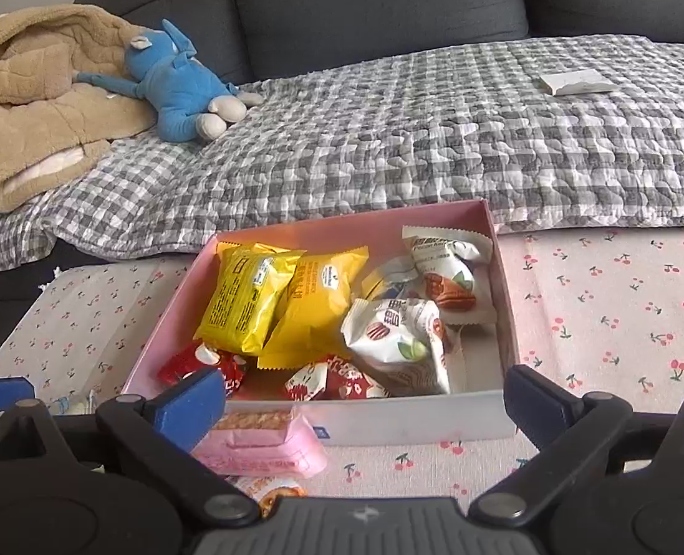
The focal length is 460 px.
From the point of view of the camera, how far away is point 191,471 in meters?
0.064

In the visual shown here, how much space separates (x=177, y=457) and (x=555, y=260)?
352 millimetres

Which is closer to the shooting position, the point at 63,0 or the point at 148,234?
the point at 148,234

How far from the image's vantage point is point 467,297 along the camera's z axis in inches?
12.14

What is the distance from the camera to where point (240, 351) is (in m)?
0.303

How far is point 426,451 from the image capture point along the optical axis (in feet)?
0.832

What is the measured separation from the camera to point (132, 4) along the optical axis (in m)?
0.897

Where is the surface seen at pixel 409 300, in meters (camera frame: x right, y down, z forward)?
(0.043, 0.015, 0.292)

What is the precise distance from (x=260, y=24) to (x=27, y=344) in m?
0.730

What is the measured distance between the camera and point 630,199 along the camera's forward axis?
344 millimetres

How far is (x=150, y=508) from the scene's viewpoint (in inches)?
2.09

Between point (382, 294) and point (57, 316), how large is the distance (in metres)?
0.400

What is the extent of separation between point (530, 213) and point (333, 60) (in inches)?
23.36

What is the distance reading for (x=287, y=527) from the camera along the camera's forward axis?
5.3 centimetres

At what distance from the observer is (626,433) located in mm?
72

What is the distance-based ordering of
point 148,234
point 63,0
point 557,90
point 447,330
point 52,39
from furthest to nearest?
point 63,0, point 52,39, point 148,234, point 557,90, point 447,330

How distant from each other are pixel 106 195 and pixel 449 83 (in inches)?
19.66

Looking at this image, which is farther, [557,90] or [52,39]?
[52,39]

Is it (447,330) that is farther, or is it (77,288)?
(77,288)

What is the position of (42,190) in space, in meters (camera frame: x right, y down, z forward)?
(-0.517, -0.145, 0.668)

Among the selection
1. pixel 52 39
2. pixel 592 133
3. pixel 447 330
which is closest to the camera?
pixel 447 330

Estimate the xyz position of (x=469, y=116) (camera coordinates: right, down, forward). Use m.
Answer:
(0.129, -0.163, 0.439)
